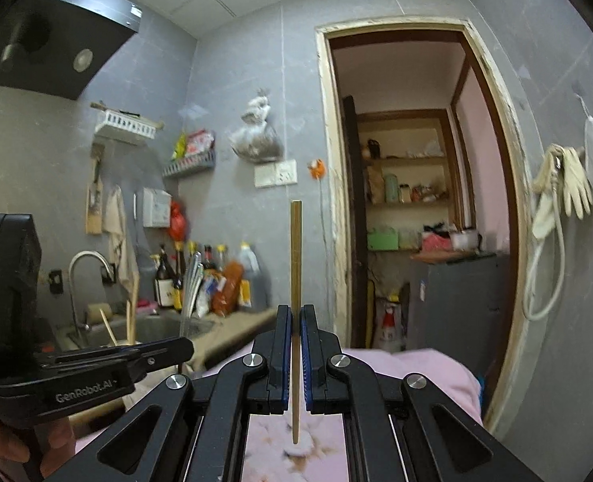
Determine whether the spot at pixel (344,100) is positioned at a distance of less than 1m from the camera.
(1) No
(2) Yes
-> 1
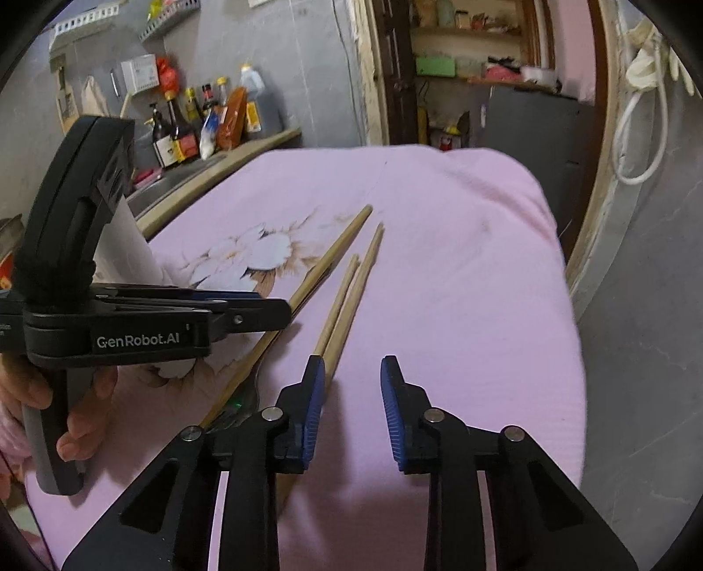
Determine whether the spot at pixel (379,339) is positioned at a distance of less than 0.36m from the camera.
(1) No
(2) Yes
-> 2
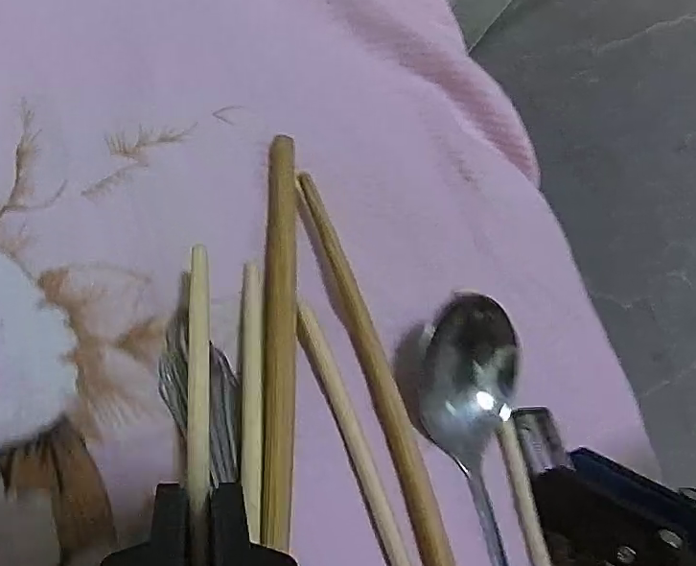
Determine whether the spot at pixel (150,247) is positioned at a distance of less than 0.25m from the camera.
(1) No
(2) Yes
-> 2
